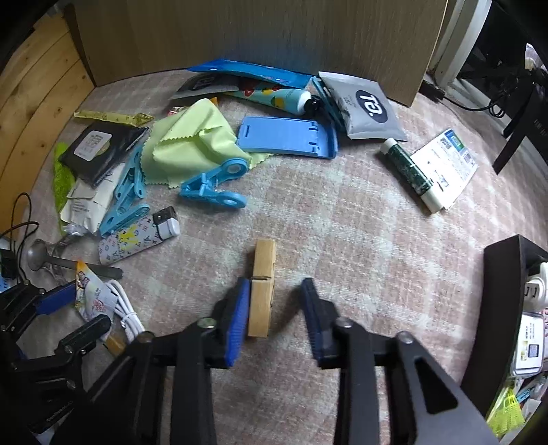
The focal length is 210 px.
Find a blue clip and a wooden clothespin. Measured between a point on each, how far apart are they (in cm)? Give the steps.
Blue clip: at (200, 187), depth ≈ 12.8 cm
Wooden clothespin: at (265, 249), depth ≈ 11.7 cm
Gap in the image plane ≈ 5.7 cm
Depth gap = 12.8 − 11.7 = 1.1 cm
Distance = √(gap in the image plane² + depth gap²) = √(5.7² + 1.1²) = 5.8 cm
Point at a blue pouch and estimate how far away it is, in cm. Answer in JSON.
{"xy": [280, 76], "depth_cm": 16.8}
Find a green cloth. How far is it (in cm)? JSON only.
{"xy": [187, 144], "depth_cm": 13.3}
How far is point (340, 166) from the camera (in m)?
0.14
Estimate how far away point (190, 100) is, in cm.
17.3
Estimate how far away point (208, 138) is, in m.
0.13
